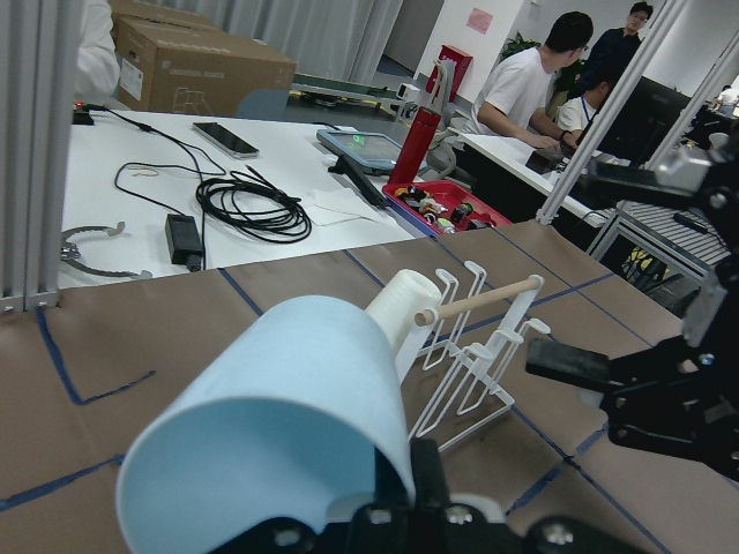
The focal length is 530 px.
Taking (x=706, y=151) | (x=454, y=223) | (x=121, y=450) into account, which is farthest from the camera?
(x=454, y=223)

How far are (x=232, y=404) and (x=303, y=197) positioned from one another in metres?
1.04

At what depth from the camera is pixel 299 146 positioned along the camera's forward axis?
1.47 meters

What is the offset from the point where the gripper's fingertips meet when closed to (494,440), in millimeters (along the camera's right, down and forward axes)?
(136, 144, 497)

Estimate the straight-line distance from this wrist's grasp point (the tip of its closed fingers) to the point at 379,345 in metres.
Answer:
0.04

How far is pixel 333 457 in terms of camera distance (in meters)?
0.19

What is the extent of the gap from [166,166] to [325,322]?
1032 millimetres

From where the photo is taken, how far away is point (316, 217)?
1.15 metres

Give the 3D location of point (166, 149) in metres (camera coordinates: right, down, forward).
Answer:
(-0.452, -0.277, 1.163)

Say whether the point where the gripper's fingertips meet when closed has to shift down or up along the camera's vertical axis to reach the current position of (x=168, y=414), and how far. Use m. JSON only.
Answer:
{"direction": "up", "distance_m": 0.022}

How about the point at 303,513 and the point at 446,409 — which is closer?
the point at 303,513

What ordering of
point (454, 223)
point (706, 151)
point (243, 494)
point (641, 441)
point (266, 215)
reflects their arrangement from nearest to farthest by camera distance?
1. point (243, 494)
2. point (706, 151)
3. point (641, 441)
4. point (266, 215)
5. point (454, 223)

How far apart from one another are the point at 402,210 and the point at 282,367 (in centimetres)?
116.1

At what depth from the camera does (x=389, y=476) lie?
13.4 centimetres

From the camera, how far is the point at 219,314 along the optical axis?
2.198ft

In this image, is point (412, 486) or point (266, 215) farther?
point (266, 215)

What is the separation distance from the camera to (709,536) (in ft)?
2.13

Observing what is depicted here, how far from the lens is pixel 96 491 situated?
1.438 feet

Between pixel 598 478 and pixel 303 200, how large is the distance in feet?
2.64

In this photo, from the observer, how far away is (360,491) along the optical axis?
0.19 metres

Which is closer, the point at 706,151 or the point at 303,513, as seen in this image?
the point at 303,513

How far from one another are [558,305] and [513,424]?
40.6 centimetres

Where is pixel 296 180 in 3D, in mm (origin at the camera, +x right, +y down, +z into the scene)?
(-186, -228, 1268)

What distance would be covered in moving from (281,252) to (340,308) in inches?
31.81

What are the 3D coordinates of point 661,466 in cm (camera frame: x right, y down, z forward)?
(39.3, 26.1, 73.0)

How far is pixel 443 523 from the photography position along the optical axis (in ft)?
0.37

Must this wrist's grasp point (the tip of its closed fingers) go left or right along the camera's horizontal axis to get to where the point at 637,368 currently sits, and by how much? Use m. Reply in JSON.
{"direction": "right", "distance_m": 0.151}
